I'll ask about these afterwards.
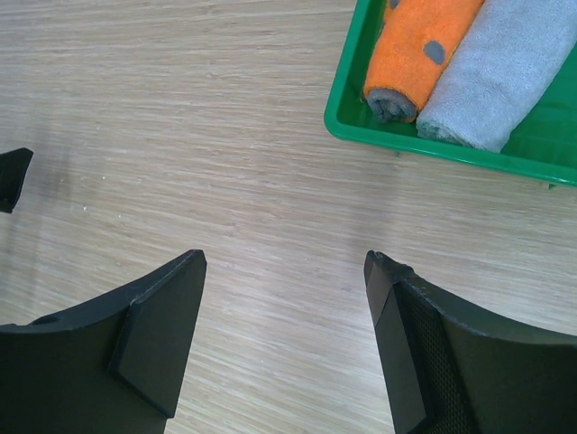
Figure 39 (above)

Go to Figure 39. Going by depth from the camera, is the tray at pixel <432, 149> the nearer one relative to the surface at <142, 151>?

yep

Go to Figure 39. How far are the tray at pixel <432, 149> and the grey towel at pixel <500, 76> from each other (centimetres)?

roughly 7.1 centimetres

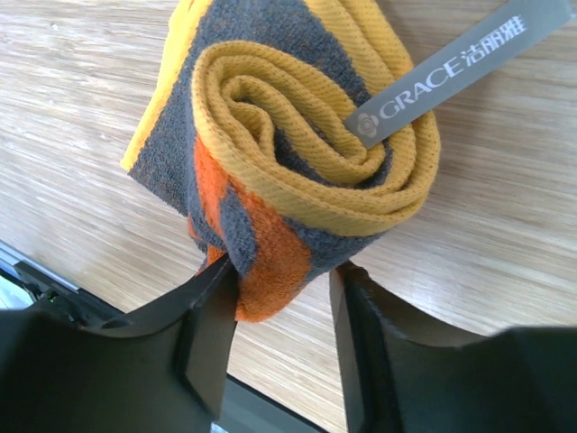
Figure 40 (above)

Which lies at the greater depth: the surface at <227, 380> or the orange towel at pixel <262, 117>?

the surface at <227, 380>

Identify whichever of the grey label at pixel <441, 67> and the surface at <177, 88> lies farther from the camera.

the surface at <177, 88>

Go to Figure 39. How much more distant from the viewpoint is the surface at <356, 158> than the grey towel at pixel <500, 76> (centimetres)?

roughly 9.3 centimetres

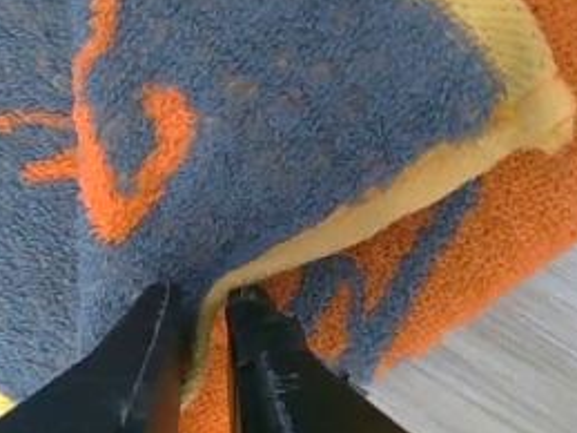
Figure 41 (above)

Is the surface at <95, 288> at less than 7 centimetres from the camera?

nope

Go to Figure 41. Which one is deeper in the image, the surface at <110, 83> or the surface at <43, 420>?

the surface at <110, 83>

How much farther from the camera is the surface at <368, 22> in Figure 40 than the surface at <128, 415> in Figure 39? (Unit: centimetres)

2.1 centimetres

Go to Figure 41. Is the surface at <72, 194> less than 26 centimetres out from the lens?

yep

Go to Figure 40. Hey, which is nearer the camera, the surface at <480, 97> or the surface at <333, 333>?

the surface at <480, 97>

